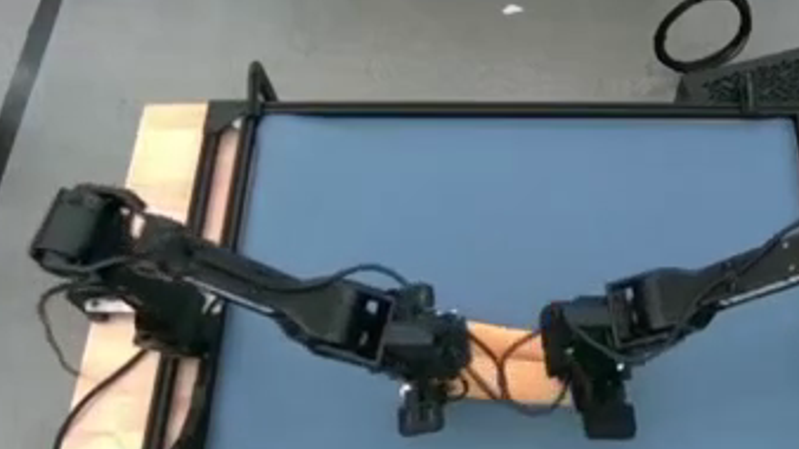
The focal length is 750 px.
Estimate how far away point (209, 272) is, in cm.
68.9
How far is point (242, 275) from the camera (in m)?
0.708
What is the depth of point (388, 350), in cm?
78.7
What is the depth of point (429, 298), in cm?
92.9
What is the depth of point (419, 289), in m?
0.933
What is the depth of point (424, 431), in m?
0.862
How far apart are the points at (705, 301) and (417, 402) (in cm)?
35.5
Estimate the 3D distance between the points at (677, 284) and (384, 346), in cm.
30.9
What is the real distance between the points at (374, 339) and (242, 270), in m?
0.151
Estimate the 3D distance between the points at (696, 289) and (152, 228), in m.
0.518
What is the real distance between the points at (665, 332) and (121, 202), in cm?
54.1
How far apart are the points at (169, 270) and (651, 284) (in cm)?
46.8
